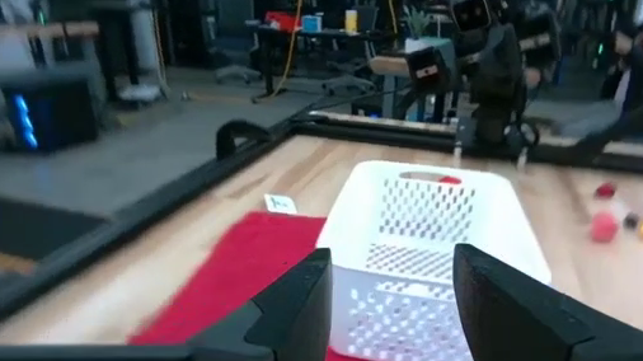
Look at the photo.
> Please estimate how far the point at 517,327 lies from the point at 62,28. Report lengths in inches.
153.9 in
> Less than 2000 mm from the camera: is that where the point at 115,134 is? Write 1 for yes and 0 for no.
0
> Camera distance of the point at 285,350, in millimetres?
62 mm
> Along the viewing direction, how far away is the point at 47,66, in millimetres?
3445 mm
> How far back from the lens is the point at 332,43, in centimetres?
484.8 cm
